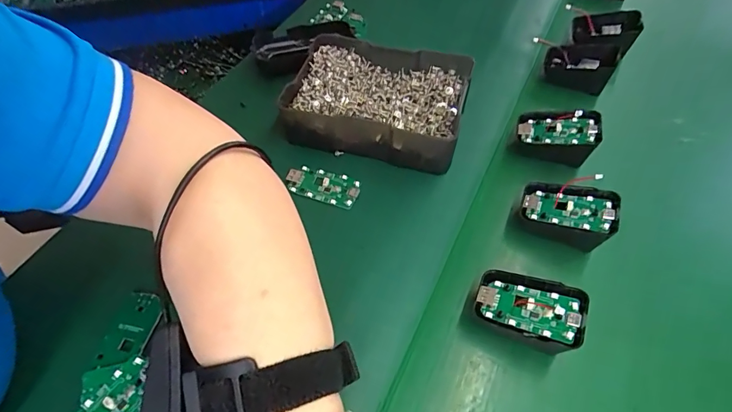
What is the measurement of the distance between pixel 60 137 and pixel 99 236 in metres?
0.123

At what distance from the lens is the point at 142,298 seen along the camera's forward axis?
301 millimetres

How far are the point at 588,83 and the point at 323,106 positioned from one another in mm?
284

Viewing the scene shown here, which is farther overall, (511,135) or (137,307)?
(511,135)

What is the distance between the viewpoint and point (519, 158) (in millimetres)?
402

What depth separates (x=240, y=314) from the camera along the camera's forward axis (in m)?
0.189

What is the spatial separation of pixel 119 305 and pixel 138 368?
2.01 inches

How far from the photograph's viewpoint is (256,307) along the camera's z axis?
0.623ft

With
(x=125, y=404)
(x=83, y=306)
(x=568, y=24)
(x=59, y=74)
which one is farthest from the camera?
(x=568, y=24)

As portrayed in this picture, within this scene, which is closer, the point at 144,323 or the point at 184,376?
the point at 184,376

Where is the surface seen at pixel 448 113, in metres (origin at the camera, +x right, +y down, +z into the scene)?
(0.077, -0.086, 0.386)

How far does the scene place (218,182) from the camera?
0.209 metres

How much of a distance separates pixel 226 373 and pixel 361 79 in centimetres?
31.2

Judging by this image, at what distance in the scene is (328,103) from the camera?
385 mm

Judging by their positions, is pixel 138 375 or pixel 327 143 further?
pixel 327 143

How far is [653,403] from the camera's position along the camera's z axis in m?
0.632

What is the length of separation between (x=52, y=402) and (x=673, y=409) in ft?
2.501

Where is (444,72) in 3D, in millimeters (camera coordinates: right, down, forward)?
(77, -131, 403)

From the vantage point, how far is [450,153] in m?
0.335

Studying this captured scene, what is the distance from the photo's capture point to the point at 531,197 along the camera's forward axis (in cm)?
34.3

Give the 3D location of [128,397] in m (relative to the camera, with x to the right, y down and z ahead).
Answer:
(-0.151, 0.122, 0.263)

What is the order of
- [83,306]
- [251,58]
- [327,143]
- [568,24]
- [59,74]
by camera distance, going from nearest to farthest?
[59,74] → [83,306] → [327,143] → [251,58] → [568,24]
